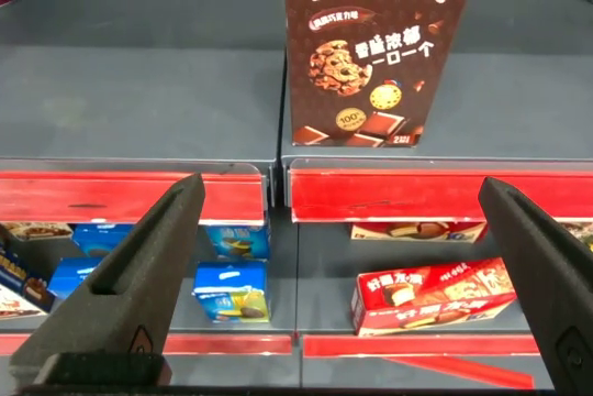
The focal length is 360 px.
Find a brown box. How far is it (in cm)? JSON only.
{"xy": [368, 45], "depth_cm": 19.7}
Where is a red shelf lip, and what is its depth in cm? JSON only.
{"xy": [241, 345], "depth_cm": 57.0}
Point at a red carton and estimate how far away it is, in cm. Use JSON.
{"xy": [410, 298], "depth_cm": 49.9}
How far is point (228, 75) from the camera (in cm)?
32.2
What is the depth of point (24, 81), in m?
0.306
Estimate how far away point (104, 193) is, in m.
0.257
